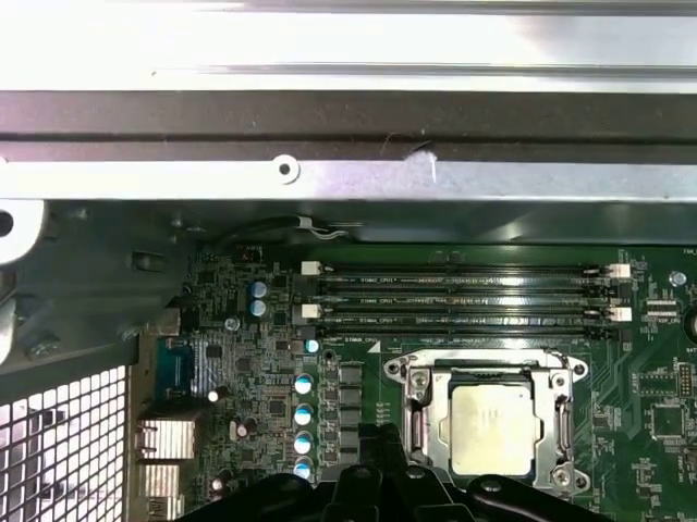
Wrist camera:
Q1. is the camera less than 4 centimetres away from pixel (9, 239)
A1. no

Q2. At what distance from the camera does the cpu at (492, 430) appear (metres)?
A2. 0.21

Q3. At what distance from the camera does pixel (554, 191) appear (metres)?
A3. 0.07

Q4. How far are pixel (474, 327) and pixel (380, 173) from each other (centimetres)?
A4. 16

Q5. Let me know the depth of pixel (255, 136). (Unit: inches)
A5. 3

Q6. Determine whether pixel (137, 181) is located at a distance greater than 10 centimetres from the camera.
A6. no

